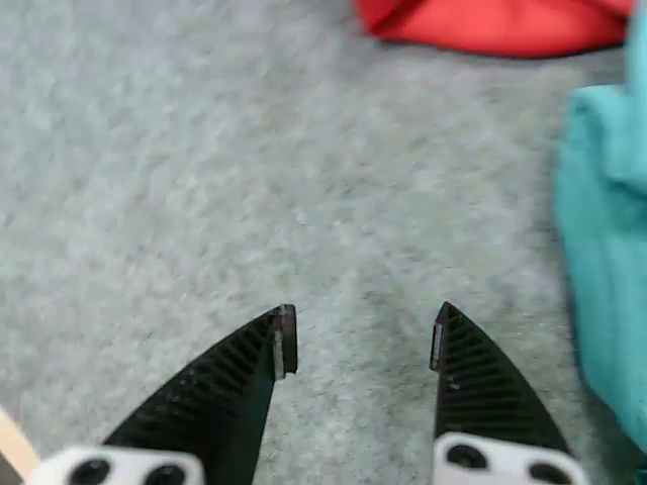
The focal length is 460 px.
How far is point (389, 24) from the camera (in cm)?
15.7
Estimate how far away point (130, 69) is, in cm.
17.3
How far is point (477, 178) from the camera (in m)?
0.166
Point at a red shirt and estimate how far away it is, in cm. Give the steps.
Position in the image: (494, 25)
Edges: (364, 29), (626, 29)
Apparent size = 626 - 364 = 262 px
True size ≈ 8.7 cm
Depth = focal length * true size / apparent size = 460 * 8.7 / 262 = 15.3 cm
